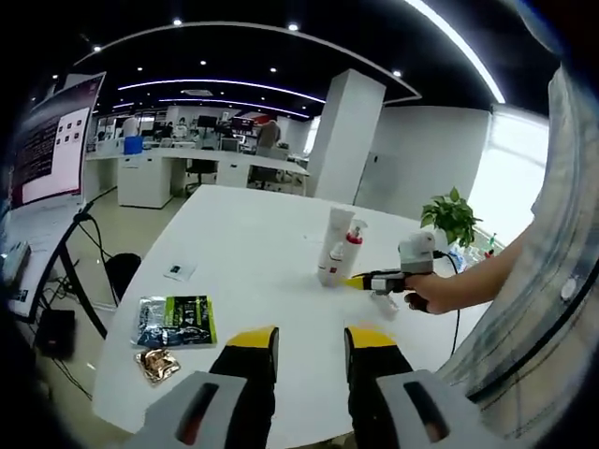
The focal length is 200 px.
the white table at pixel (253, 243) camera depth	575 millimetres.
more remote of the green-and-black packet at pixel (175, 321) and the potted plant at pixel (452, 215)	The potted plant.
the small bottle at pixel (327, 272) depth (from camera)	464 millimetres.
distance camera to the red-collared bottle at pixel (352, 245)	461 millimetres.
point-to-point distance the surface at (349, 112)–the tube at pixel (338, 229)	2649 millimetres.
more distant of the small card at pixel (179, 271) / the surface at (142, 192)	The surface at (142, 192).
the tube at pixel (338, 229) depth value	451 millimetres.
